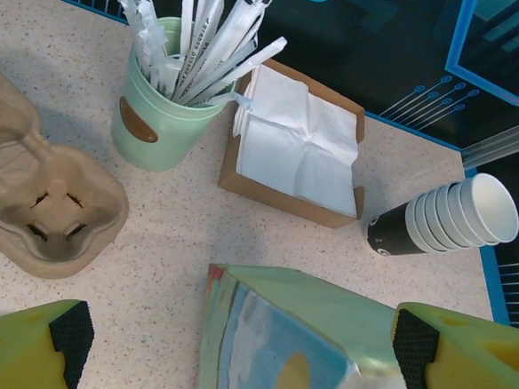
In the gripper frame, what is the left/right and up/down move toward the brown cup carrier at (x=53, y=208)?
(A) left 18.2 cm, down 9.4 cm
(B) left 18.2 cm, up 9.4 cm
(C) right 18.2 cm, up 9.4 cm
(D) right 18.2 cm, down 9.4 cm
A
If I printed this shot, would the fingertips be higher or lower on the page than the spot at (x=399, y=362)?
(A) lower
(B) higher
B
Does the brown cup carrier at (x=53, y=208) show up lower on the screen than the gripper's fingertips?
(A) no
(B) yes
A
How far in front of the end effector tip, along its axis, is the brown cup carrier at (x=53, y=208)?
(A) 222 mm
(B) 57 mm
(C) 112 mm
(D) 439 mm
A
